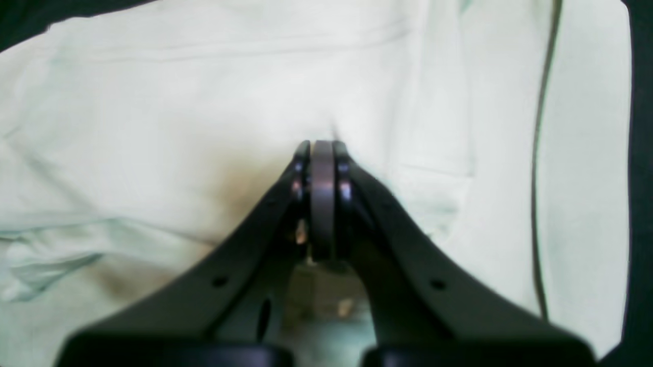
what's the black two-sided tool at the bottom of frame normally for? gripping and picking things up
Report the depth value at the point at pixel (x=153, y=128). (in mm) 150 millimetres
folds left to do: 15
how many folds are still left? 15 folds
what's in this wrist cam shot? A black gripper points into the frame over rumpled pale whitish-green fabric, with dark areas at the edges.
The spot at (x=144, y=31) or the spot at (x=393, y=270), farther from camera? the spot at (x=144, y=31)
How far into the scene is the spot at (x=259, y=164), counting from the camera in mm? 146 millimetres
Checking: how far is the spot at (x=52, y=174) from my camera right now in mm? 143 millimetres
